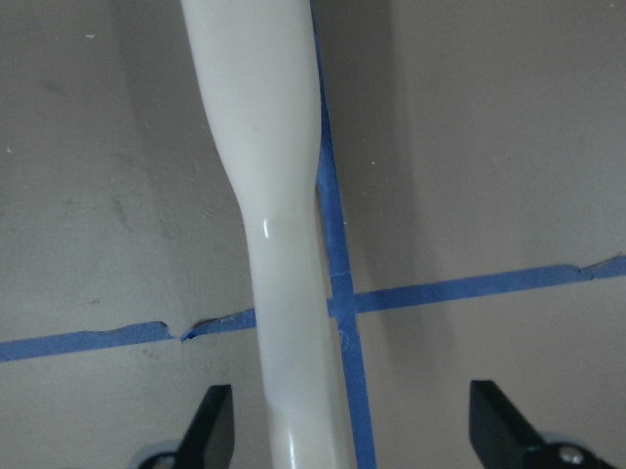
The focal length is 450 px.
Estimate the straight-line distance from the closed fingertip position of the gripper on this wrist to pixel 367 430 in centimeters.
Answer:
7.7

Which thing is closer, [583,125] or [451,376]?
[583,125]

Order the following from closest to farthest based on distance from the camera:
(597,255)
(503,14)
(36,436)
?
1. (503,14)
2. (597,255)
3. (36,436)

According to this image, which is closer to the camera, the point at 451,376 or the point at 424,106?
the point at 424,106

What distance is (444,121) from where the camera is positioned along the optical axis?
19.1 centimetres

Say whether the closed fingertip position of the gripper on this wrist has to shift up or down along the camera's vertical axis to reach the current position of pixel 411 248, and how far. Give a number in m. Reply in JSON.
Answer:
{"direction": "up", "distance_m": 0.052}

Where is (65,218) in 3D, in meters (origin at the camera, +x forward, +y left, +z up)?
(0.201, 0.111, 0.008)

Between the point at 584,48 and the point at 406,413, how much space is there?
181mm

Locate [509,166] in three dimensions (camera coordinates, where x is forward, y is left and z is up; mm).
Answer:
(196, -84, 30)

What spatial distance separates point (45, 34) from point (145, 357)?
0.482ft

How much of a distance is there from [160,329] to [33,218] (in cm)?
7.5

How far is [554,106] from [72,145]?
0.672ft

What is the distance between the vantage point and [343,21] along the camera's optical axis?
0.18 m

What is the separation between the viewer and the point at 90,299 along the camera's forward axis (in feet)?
0.69

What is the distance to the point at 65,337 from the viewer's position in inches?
8.45

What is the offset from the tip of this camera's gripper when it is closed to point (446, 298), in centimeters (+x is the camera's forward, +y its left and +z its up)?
(4.9, -4.9, 2.9)

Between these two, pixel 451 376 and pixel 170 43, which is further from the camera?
pixel 451 376

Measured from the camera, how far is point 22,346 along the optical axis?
0.22 m

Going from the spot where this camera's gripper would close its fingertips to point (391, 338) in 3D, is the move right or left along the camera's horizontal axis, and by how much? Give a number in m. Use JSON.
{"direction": "right", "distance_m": 0.024}

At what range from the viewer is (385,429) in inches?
8.88

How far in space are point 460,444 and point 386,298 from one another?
0.287 ft

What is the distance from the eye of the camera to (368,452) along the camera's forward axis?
0.23 metres

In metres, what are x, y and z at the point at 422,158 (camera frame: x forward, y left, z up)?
(0.195, -0.046, 0.033)

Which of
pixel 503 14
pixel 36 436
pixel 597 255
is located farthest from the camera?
pixel 36 436

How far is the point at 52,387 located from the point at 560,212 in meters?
0.25

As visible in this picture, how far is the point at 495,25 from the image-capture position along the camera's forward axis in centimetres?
18.3

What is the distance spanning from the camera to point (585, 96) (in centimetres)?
18.9
